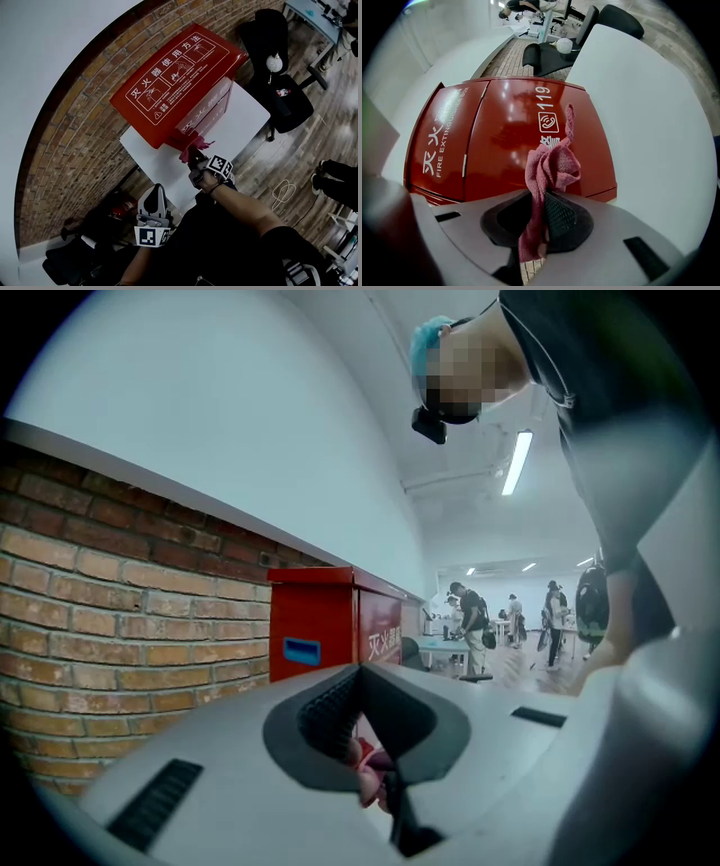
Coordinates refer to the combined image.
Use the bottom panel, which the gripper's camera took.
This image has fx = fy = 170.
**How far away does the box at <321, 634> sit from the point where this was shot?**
It's roughly 24.1 cm from the lens.

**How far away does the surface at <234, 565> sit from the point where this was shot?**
It's roughly 41.9 cm from the lens.

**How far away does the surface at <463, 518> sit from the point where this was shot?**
It's roughly 273.9 cm from the lens.

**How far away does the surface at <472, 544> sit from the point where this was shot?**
It's roughly 270.1 cm from the lens.

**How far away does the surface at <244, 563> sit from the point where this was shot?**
It's roughly 44.7 cm from the lens.

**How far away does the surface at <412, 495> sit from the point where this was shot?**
It's roughly 232.0 cm from the lens.

